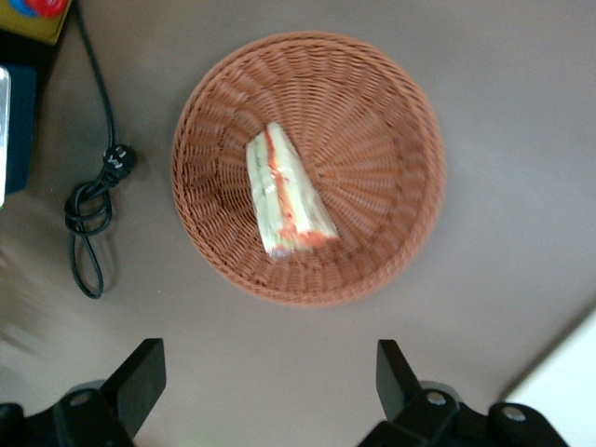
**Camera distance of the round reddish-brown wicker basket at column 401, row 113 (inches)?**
14.7 in or so.

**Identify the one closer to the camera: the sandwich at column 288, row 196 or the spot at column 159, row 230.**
The sandwich at column 288, row 196 is in front.

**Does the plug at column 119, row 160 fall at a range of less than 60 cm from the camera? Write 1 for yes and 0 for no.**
1

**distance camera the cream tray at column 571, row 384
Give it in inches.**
Estimated at 18.0 in.

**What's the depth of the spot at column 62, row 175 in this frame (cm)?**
Roughly 48.0 cm from the viewpoint.

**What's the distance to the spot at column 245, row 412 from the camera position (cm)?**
Estimated at 53.7 cm.

